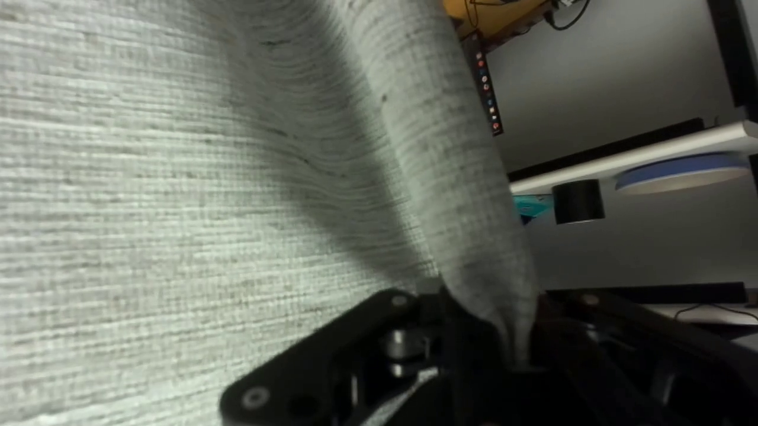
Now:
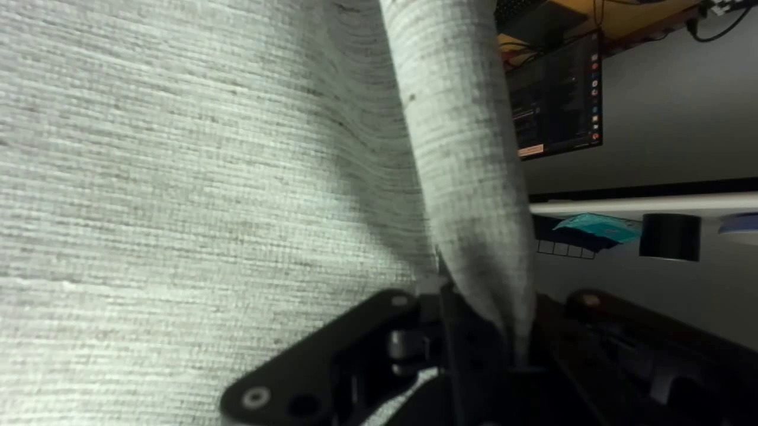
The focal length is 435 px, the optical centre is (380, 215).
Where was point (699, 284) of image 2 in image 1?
[607, 238]
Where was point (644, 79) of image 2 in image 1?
[520, 69]
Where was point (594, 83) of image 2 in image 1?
[484, 78]
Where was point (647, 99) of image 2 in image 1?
[527, 86]
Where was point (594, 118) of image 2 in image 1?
[491, 110]
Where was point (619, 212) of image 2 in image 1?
[532, 189]
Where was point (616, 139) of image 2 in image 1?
[509, 126]
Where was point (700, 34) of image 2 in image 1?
[557, 23]
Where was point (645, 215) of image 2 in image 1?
[553, 187]
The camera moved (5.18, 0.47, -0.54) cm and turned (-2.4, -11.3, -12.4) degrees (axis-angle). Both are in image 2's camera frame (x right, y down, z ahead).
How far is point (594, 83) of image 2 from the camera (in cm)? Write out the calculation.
In image 1: (484, 78)
Lens distortion: small
Corrected for the turn = (484, 78) rotated by (2.4, 11.3, 12.4) degrees = (615, 84)
Parallax in x = 615 - 594 = 21 px
Pixels from centre = 615 - 380 = 235 px
Depth = (focal length * move right - pixels from centre * move ahead) / parallax = (435 * 5.18 - 235 * (-0.54)) / 21 = (2253.3 - (-126.9)) / 21 = 2380.2 / 21 = 113.3 cm
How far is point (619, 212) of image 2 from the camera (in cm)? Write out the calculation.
In image 1: (532, 189)
Lens distortion: small
Corrected for the turn = (532, 189) rotated by (2.4, 11.3, 12.4) degrees = (641, 214)
Parallax in x = 641 - 619 = 22 px
Pixels from centre = 641 - 380 = 261 px
Depth = (focal length * move right - pixels from centre * move ahead) / parallax = (435 * 5.18 - 261 * (-0.54)) / 22 = (2253.3 - (-140.94)) / 22 = 2394.24 / 22 = 108.8 cm
